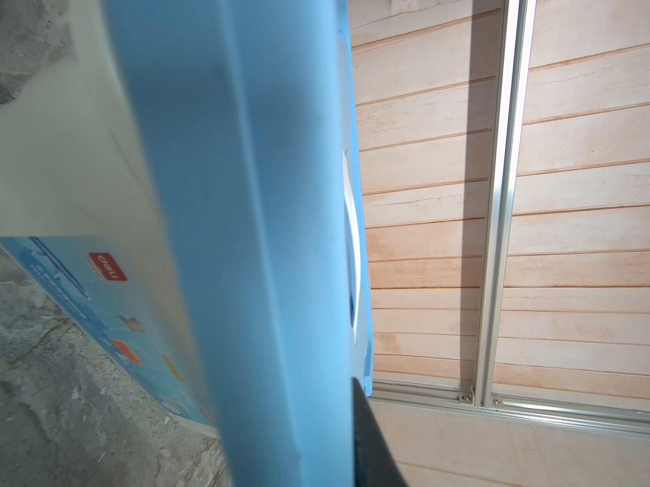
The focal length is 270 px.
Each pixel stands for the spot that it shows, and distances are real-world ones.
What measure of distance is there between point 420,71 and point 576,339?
0.563 metres

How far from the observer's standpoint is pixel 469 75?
1.317ft

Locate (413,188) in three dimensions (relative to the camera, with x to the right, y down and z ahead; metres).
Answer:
(0.158, -0.094, 0.490)

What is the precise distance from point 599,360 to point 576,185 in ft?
1.171

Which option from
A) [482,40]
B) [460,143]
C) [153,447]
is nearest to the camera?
[153,447]

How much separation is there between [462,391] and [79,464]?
709 mm

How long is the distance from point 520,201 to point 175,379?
53.4 cm

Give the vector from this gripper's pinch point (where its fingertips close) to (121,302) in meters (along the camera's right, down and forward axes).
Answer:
(-0.104, -0.020, 0.046)

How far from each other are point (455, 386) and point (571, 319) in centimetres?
28.1

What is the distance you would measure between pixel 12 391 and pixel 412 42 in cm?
53.4

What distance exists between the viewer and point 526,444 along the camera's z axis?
58.2 cm

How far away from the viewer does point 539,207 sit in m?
0.460

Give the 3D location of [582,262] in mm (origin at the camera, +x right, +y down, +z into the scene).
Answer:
(449, 31, 483)

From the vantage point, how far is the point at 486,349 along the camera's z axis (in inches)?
21.81

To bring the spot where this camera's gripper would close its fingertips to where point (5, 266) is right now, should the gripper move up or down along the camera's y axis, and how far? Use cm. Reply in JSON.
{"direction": "up", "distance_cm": 3.6}

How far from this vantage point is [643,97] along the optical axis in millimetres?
372

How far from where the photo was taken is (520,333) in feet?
1.875

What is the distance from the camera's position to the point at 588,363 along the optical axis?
0.561 metres

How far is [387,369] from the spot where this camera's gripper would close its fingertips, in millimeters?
675

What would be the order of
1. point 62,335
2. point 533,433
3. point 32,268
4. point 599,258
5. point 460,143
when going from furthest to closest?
point 533,433, point 599,258, point 460,143, point 62,335, point 32,268

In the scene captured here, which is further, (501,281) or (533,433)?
(533,433)

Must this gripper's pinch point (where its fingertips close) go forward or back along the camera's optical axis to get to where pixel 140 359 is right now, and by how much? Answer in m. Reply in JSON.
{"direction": "forward", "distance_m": 0.084}

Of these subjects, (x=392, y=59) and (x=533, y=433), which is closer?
(x=392, y=59)

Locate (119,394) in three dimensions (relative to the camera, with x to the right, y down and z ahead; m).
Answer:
(-0.167, 0.115, 0.219)

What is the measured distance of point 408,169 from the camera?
1.567 ft

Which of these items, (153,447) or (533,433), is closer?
(153,447)

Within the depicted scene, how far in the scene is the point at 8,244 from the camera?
0.139m
